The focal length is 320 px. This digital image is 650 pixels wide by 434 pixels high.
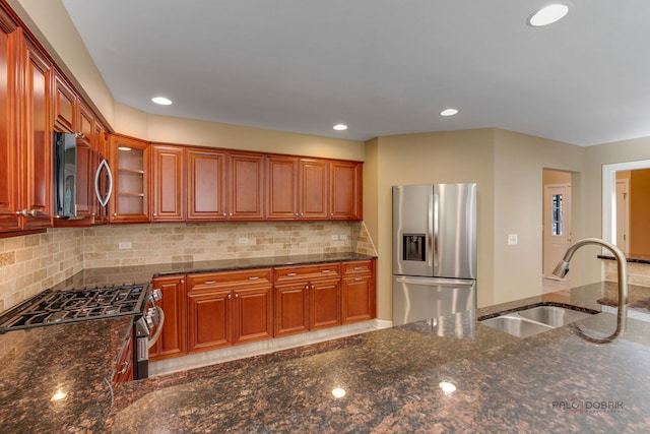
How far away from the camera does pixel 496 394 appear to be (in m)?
0.73

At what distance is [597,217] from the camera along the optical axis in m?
4.74

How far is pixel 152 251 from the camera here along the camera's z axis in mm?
3406

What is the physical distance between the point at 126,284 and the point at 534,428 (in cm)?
275

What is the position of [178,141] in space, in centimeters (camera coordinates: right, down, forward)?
(-156, -80, 338)

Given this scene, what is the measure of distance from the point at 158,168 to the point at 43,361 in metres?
2.40

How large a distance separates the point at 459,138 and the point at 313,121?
1.78 metres

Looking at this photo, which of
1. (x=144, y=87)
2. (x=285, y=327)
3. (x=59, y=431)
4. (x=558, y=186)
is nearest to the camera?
(x=59, y=431)

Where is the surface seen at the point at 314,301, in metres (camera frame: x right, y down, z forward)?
(-0.12, 0.98, 3.69)

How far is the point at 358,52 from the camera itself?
207 cm

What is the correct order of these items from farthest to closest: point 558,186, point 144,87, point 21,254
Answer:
point 558,186, point 144,87, point 21,254

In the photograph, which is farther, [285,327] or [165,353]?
[285,327]

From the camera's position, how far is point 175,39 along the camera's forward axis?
1.92 m

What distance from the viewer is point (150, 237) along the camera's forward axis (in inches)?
134

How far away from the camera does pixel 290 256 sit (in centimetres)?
411

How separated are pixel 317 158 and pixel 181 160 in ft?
5.27

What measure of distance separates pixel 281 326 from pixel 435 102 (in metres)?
2.77

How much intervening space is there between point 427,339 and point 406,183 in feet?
10.3

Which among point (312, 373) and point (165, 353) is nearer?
point (312, 373)

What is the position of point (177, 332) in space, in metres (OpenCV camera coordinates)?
(-1.38, 1.08, 2.97)

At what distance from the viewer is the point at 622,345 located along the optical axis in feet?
3.41

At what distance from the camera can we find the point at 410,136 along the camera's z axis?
402 centimetres
